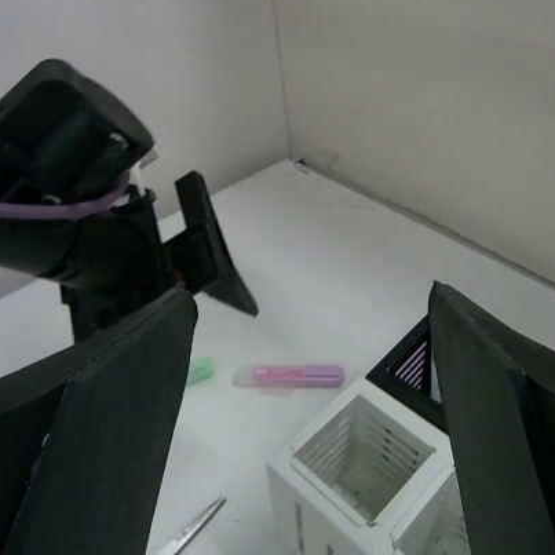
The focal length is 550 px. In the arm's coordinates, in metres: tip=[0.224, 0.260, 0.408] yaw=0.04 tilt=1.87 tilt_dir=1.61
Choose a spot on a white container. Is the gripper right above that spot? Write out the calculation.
White container: at (357, 468)
Going straight down, the gripper lands: below the image
Gap right in the image ≈ 0.021 m
Gap up in the image ≈ 0.173 m
Image right, in the arm's axes = (cos(yaw), sin(yaw)) = (cos(0.04), sin(0.04)) = (0.999, 0.040)
Image up, in the arm's axes = (-sin(yaw), cos(yaw)) = (-0.040, 0.999)
Move = gap right * image right + gap up * image up = 0.021 * (0.999, 0.040) + 0.173 * (-0.040, 0.999) = (0.014, 0.174) m
New position = tip + move = (0.224, 0.260) + (0.014, 0.174) = (0.238, 0.434) m
Length of the move = sqrt(0.014^2 + 0.174^2) = 0.175 m
Lined up (within 0.02 m)? 0.175 >= 0.02, so no
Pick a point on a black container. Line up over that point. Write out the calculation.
Black container: at (402, 375)
Going straight down, the gripper lands: below the image
Gap right in the image ≈ 0.062 m
Gap up in the image ≈ 0.213 m
Image right, in the arm's axes = (cos(yaw), sin(yaw)) = (cos(0.04), sin(0.04)) = (0.999, 0.040)
Image up, in the arm's axes = (-sin(yaw), cos(yaw)) = (-0.040, 0.999)
Move = gap right * image right + gap up * image up = 0.062 * (0.999, 0.040) + 0.213 * (-0.040, 0.999) = (0.053, 0.215) m
New position = tip + move = (0.224, 0.260) + (0.053, 0.215) = (0.277, 0.475) m
Length of the move = sqrt(0.053^2 + 0.215^2) = 0.221 m
Lined up before moving (within 0.02 m)? 0.221 >= 0.02, so no
